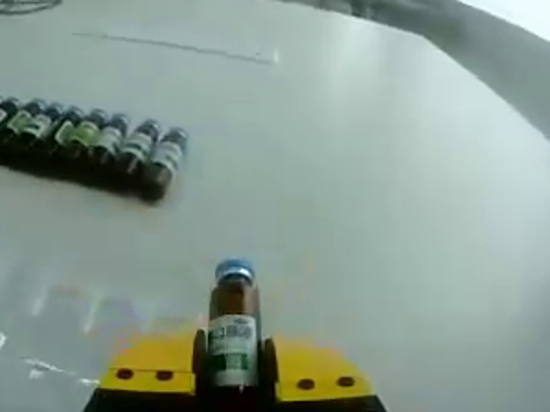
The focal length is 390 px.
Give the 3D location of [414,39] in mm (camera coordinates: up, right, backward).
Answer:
(416, 371, -890)

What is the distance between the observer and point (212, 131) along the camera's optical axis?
306mm

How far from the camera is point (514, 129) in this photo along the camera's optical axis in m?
0.49

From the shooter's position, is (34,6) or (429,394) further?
(34,6)

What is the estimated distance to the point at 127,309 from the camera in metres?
0.16

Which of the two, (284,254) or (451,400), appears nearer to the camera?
(451,400)

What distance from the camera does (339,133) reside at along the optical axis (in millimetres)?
351

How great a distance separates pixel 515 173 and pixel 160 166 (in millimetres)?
364

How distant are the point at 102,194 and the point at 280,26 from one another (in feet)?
1.86

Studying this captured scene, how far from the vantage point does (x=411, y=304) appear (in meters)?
0.20

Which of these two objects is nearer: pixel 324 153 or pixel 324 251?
pixel 324 251

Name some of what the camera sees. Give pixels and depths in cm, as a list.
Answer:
- small brown bottle (230,330): 10.5 cm

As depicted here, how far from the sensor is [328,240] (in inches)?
9.11

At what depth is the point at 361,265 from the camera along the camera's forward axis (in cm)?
22.0

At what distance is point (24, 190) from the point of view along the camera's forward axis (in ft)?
0.66

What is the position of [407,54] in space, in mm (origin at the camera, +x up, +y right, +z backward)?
(301, 278, -719)

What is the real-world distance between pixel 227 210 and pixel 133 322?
0.10 meters

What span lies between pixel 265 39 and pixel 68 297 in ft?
1.69
